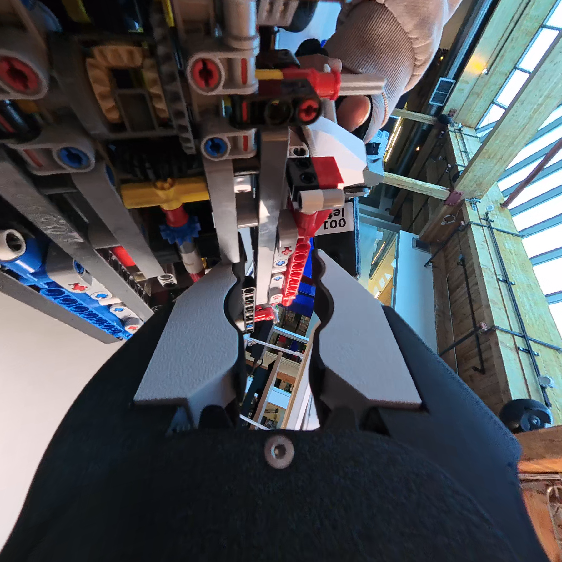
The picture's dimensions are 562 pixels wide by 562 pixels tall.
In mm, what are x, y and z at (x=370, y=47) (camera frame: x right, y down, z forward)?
(64, -166, 174)

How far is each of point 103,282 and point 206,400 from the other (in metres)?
0.070

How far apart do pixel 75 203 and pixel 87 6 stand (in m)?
0.049

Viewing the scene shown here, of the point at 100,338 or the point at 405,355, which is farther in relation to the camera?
the point at 100,338

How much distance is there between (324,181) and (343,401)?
0.244ft

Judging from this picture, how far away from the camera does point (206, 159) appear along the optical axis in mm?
72

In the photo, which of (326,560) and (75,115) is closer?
(326,560)

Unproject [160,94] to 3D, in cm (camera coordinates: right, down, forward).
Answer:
(-2.9, -4.5, 6.0)

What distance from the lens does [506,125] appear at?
426.7cm

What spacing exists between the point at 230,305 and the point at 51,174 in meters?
0.065

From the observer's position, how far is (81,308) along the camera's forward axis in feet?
0.368

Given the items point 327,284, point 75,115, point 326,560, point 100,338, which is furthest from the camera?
point 100,338

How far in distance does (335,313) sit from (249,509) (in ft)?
0.194

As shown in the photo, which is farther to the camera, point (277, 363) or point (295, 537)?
point (277, 363)

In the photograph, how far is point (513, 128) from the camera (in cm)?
426.1

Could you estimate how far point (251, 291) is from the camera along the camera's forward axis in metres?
0.138

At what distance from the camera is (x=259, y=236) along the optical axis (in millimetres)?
105

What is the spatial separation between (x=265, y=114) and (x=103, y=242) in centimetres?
6.8

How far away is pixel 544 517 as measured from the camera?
2.170 m

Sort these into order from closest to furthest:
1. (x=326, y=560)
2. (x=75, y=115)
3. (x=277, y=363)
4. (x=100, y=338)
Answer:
(x=326, y=560), (x=75, y=115), (x=100, y=338), (x=277, y=363)

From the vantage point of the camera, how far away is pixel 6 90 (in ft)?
0.157

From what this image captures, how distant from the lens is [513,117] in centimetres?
415.9

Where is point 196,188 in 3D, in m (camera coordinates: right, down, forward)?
(-0.027, -0.030, 0.079)
